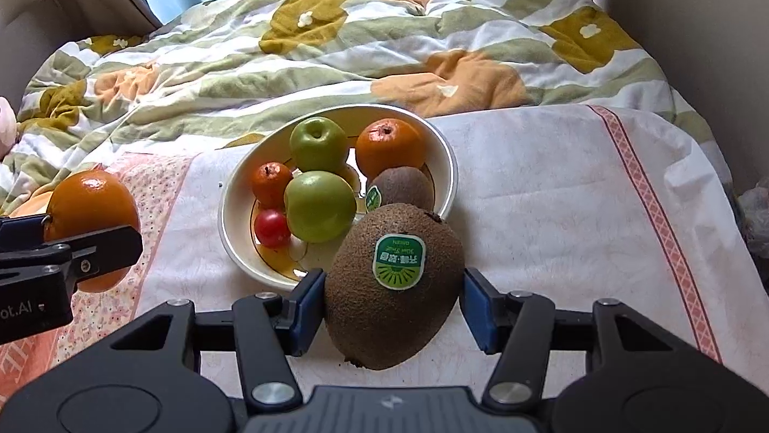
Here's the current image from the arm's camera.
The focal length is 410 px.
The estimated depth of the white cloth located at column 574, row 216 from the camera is 29.7 cm.
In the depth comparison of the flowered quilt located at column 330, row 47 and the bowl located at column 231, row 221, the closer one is the bowl.
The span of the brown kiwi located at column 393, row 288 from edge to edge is 4.1 cm.
